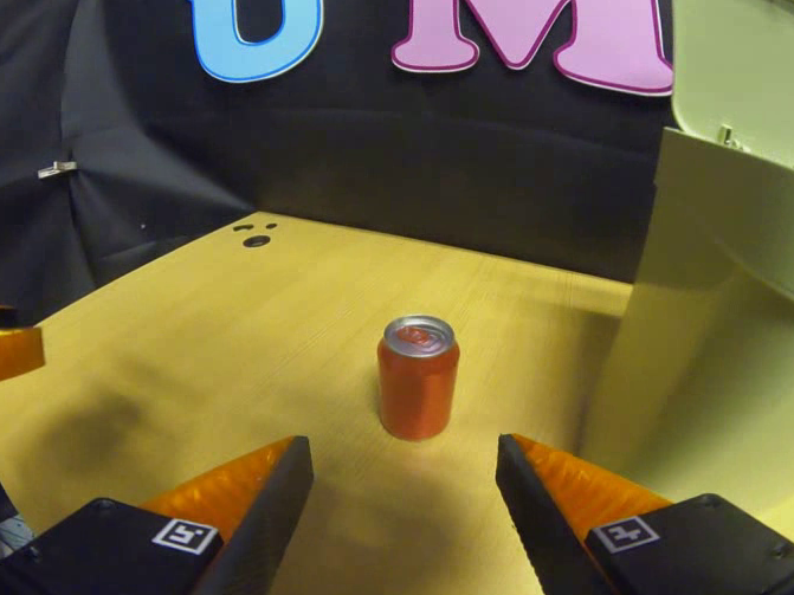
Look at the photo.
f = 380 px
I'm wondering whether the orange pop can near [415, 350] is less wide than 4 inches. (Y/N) Y.
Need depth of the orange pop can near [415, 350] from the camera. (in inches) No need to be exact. 11
